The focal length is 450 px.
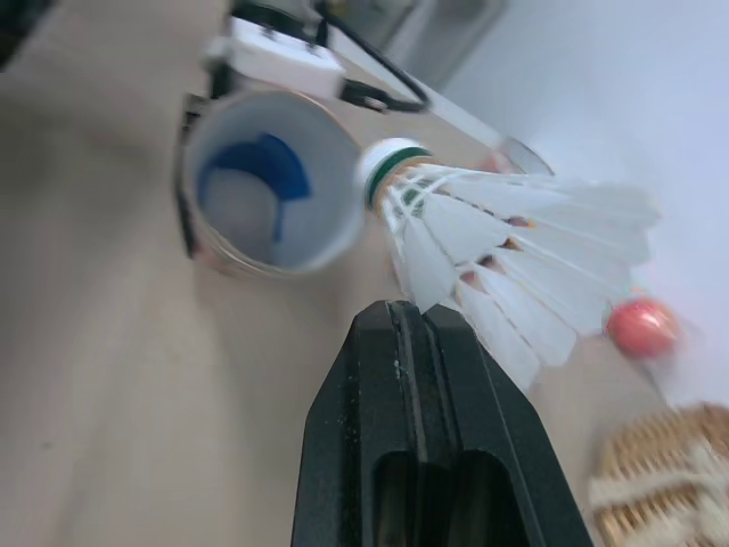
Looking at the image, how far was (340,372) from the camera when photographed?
0.234 ft

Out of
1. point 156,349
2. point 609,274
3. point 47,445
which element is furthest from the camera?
point 156,349

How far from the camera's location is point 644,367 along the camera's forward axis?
1.977 feet

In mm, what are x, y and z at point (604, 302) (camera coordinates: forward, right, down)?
(107, 56, 6)

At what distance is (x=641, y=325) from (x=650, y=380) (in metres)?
0.080

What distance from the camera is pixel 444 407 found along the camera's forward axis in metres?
0.062

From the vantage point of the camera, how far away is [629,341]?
1.895 ft

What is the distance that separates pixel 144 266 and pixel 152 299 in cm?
2.2

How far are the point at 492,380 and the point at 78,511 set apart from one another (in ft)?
0.607

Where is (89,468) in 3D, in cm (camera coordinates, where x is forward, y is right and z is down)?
(18.5, -11.4, 7.9)

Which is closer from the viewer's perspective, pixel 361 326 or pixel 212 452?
pixel 361 326

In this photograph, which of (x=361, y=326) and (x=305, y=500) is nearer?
(x=305, y=500)

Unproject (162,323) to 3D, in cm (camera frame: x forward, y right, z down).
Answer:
(24.2, -11.0, 2.5)

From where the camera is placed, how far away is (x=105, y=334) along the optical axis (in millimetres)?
220

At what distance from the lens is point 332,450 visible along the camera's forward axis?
2.32 inches

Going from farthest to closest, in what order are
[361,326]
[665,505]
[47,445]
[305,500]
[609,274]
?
[665,505] → [47,445] → [609,274] → [361,326] → [305,500]

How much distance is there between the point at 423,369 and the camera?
0.221 feet

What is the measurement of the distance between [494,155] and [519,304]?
0.265 m

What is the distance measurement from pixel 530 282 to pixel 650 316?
0.564 meters

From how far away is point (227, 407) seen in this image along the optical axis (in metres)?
0.236

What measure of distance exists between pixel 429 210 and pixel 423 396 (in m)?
0.063

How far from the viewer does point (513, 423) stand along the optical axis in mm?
63

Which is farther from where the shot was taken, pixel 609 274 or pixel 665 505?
pixel 665 505
